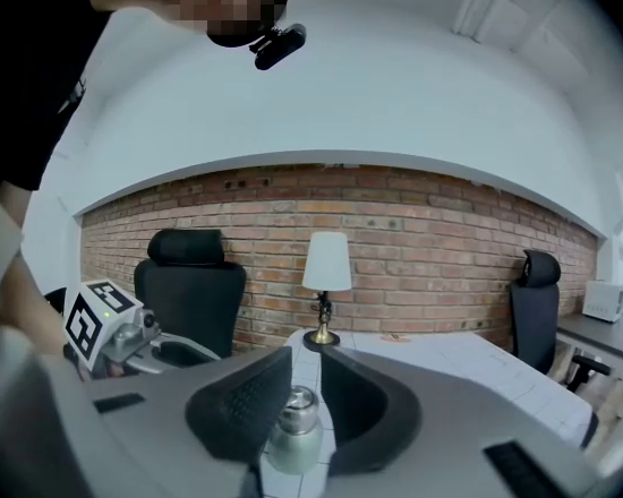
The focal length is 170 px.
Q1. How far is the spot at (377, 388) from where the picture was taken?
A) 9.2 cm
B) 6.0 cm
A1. B) 6.0 cm

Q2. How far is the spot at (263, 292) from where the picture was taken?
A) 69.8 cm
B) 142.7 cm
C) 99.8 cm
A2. A) 69.8 cm

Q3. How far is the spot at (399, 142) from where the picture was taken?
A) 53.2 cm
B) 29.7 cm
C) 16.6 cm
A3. A) 53.2 cm

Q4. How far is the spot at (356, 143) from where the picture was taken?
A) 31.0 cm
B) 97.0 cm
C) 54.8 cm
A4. C) 54.8 cm

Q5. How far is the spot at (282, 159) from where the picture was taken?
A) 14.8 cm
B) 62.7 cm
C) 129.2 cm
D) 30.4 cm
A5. B) 62.7 cm

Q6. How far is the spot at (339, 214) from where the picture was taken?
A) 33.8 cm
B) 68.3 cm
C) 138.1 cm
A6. B) 68.3 cm

